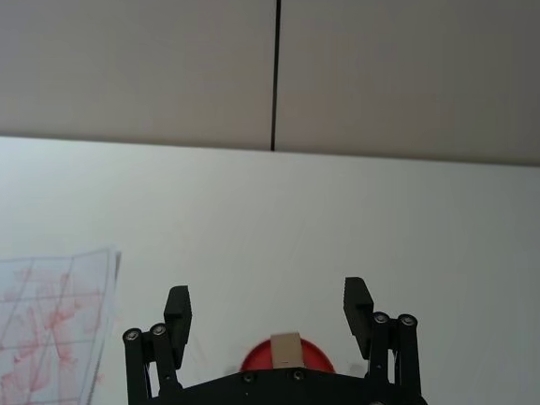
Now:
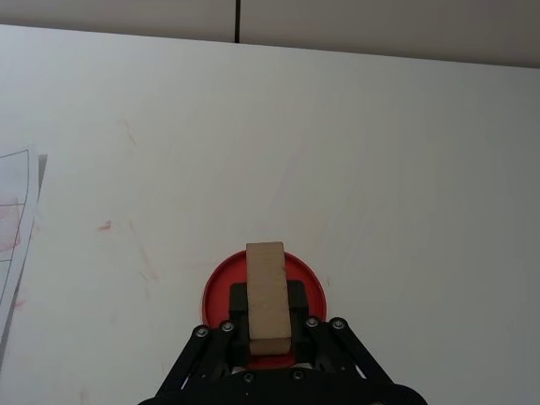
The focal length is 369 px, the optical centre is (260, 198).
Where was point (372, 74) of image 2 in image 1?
[389, 175]
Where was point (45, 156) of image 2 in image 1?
[120, 253]
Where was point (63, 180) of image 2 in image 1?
[133, 274]
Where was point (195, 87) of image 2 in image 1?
[237, 192]
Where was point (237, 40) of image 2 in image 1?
[272, 148]
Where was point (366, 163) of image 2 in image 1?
[383, 257]
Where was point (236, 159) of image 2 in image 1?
[271, 255]
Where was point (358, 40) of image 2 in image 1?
[376, 144]
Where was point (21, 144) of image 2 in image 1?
[102, 243]
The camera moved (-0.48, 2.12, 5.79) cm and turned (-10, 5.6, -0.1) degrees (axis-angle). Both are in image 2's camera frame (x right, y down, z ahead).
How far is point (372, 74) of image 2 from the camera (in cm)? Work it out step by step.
Same point in image 1: (389, 175)
Lens distortion: small
With the camera's turn undone = (389, 175) rotated by (10, -5.6, 0.1) degrees = (353, 111)
Shift in y = 111 − 74 = 37 px
Pixels from centre = 111 − 198 = -87 px
Depth = (focal length × move down − pixels from centre × move ahead) / shift = (369 × 2.12 − (-87) × 5.79) / 37 = (782.28 − (-503.73)) / 37 = 1286.01 / 37 = 34.8 cm
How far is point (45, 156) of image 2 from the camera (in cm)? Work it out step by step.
Same point in image 1: (120, 253)
Lens distortion: small
With the camera's turn undone = (120, 253) rotated by (10, -5.6, 0.1) degrees = (79, 189)
Shift in x = 79 − 45 = 34 px
Pixels from centre = 79 − 260 = -181 px
Depth = (focal length × move right − pixels from centre × move ahead) / shift = (369 × (-0.48) − (-181) × 5.79) / 34 = (-177.12 − (-1047.99)) / 34 = 870.87 / 34 = 25.6 cm
